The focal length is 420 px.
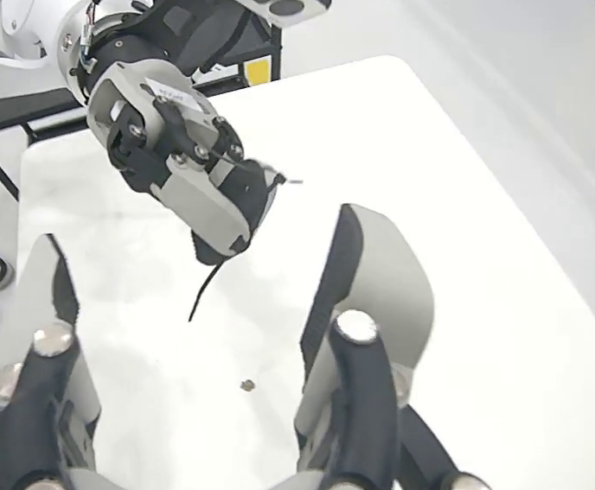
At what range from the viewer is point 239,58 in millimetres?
875

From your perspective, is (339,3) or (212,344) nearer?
(212,344)

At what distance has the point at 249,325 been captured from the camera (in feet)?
1.457

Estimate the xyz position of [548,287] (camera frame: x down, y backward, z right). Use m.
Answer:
(0.043, -0.476, 0.253)

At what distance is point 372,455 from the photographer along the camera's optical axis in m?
0.071

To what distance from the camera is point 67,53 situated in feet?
0.768

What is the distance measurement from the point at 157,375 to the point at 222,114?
349 millimetres

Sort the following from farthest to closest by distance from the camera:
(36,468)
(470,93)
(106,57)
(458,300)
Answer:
1. (470,93)
2. (458,300)
3. (106,57)
4. (36,468)

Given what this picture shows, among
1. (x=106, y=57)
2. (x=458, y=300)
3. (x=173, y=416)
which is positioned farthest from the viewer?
(x=458, y=300)

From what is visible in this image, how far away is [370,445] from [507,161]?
123.6 cm

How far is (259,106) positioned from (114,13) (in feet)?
1.161

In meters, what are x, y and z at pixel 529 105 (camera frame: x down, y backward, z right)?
(-0.388, -1.252, 0.650)

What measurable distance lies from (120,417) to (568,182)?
116.7cm

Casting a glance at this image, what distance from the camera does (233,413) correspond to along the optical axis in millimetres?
403

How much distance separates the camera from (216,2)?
235mm

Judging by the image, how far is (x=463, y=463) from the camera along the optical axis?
397 millimetres

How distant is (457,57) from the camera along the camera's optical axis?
1341mm

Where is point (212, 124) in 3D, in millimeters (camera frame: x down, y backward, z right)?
(-69, -235, -48)

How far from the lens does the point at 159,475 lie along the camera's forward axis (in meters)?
0.373

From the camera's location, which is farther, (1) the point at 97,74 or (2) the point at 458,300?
(2) the point at 458,300

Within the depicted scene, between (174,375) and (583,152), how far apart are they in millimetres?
1213

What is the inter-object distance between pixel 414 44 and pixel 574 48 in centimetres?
48.2
